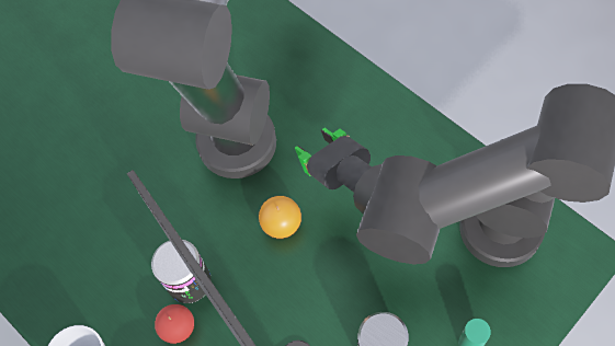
[request] How far back from the lens is the cylinder located at 474,336? I need it in millimeters. Roughly is fine. Return JSON.
[reply] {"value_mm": 1083}
[request] Which of point 144,80 and point 419,77 is the camera farther from? Return JSON.
[reply] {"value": "point 419,77"}
[request] At what distance from the camera does the can located at 178,273 appear? I need it in millimeters. Roughly is fine. Return JSON.
[reply] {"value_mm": 1127}
[request] Give me the difference in range between point 248,232 and point 396,184, the first being farther. I need it in millimeters. Roughly is fine. Return JSON.
[reply] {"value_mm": 285}
[request] is point 457,166 closer than 2000 millimeters to the camera
Return JSON.
[reply] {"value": true}
